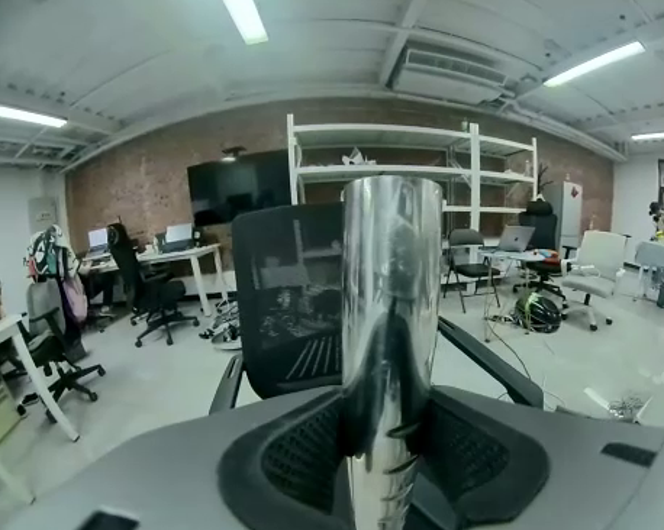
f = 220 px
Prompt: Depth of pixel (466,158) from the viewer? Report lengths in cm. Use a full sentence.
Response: The distance between the lens and pixel (466,158) is 266.6 centimetres.

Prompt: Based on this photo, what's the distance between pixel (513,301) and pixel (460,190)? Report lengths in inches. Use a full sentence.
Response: The distance of pixel (513,301) from pixel (460,190) is about 69.9 inches.

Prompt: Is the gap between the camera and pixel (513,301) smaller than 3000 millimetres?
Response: yes

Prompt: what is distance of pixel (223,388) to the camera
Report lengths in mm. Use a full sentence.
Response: From where the picture was taken, pixel (223,388) is about 404 millimetres away.

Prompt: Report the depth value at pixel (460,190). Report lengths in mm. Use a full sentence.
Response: The distance between the lens and pixel (460,190) is 2779 millimetres.

